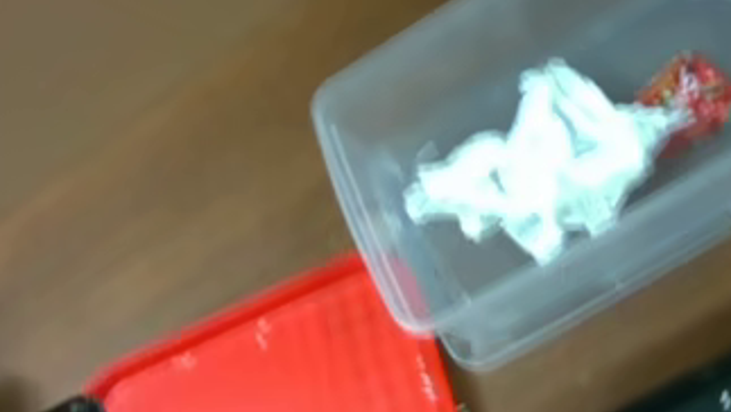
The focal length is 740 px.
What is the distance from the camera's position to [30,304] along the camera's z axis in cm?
69.3

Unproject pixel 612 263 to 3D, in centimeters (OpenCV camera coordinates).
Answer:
(14.8, 3.5, 42.6)

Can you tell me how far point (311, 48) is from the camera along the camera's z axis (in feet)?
2.14

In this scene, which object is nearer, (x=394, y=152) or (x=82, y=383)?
(x=394, y=152)

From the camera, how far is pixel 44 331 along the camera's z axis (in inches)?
26.49

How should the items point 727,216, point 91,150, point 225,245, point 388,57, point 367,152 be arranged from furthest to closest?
point 91,150 → point 225,245 → point 367,152 → point 388,57 → point 727,216

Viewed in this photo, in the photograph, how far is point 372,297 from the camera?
532 mm

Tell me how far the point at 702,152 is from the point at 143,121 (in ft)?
1.64

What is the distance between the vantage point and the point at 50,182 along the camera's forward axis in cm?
73.6

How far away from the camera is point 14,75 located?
630 mm

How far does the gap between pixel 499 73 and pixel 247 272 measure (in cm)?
24.9

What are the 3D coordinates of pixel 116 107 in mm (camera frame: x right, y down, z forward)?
(-223, -91, 697)

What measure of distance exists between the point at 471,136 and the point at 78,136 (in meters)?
0.38

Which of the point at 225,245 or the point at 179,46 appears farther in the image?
the point at 179,46

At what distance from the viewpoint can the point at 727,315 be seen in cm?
41.9

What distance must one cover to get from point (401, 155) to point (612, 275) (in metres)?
0.19

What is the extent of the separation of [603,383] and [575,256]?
0.351 feet

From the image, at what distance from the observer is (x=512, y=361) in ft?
1.55

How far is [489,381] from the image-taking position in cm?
47.5

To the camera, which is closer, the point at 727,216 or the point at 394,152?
the point at 727,216

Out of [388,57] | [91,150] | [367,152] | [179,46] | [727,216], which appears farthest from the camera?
[91,150]

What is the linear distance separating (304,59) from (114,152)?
0.21 meters

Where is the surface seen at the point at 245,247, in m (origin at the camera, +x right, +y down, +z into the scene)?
(-0.093, 0.032, 0.606)
